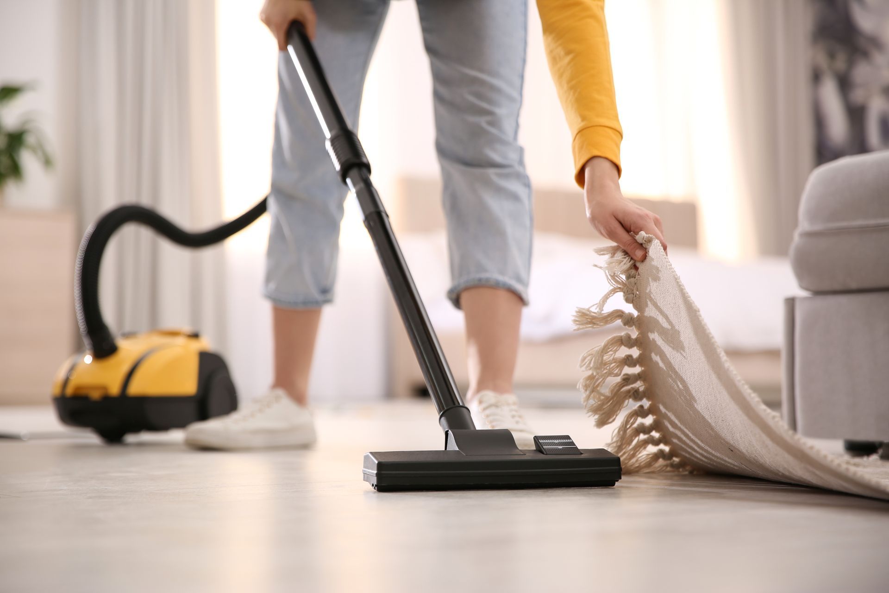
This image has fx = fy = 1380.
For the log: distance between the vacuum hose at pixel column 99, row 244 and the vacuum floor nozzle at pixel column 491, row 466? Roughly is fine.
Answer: approximately 1.2 m
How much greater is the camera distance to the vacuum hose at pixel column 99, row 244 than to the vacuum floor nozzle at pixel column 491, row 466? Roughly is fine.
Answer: approximately 0.9 m
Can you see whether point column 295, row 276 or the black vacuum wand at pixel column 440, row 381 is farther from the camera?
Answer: point column 295, row 276
